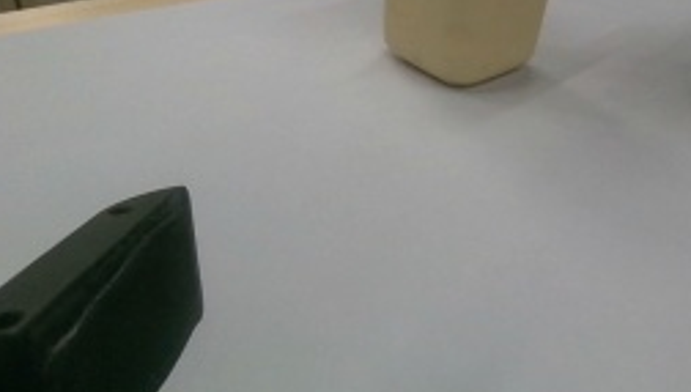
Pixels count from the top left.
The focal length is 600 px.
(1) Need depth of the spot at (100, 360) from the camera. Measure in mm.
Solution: about 69 mm
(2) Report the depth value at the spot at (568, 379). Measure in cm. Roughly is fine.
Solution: about 20 cm
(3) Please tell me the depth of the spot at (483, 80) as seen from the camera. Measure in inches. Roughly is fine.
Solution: about 14 in
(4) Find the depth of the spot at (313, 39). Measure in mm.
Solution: about 407 mm
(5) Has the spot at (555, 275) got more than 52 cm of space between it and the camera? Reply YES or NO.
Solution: NO
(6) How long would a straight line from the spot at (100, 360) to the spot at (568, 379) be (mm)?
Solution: about 168 mm
